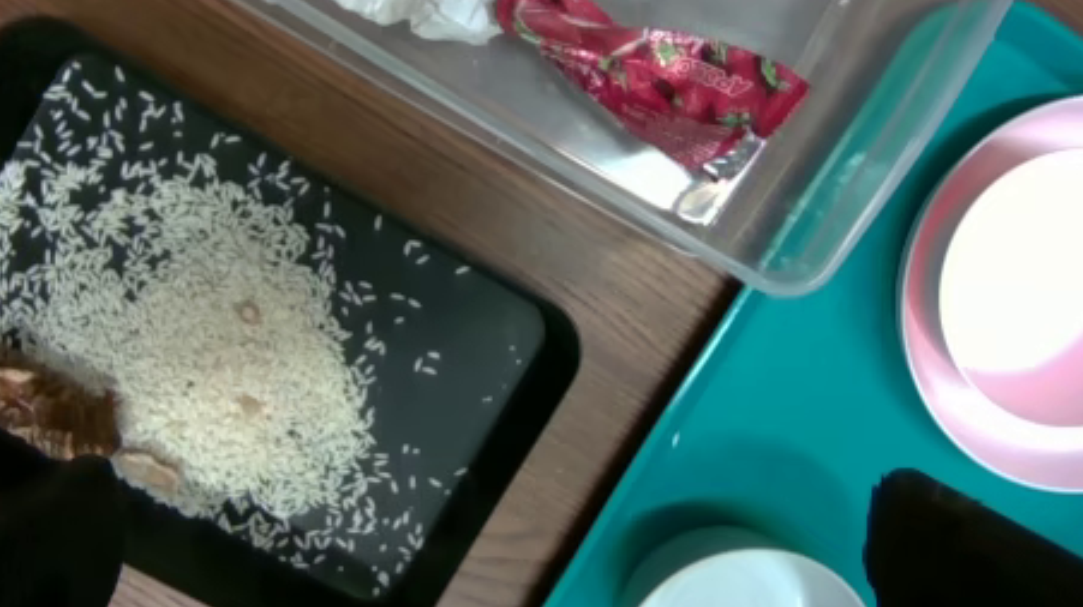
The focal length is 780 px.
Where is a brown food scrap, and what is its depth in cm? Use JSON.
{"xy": [42, 406], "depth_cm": 32.9}
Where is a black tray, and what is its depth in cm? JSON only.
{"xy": [474, 416], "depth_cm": 36.5}
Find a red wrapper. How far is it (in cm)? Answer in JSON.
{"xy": [697, 92], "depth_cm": 30.9}
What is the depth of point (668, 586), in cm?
36.0
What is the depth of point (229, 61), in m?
0.344
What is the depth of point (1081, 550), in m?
0.389
